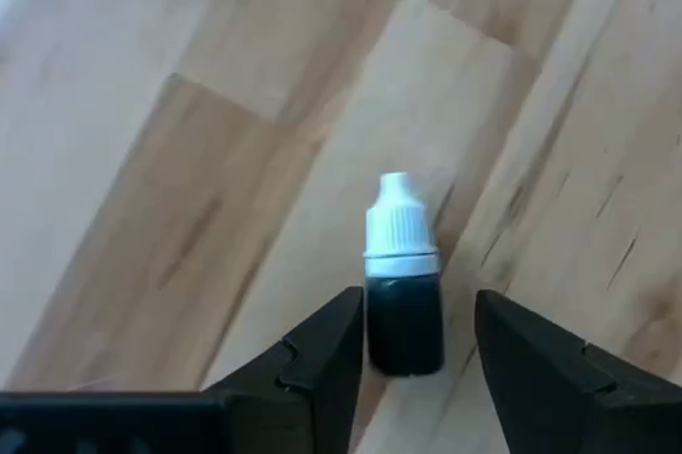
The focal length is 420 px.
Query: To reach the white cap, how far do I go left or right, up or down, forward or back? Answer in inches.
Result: left by 0.3, then up by 0.7, then back by 0.1
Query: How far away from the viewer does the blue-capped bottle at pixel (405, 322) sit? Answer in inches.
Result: 4.0
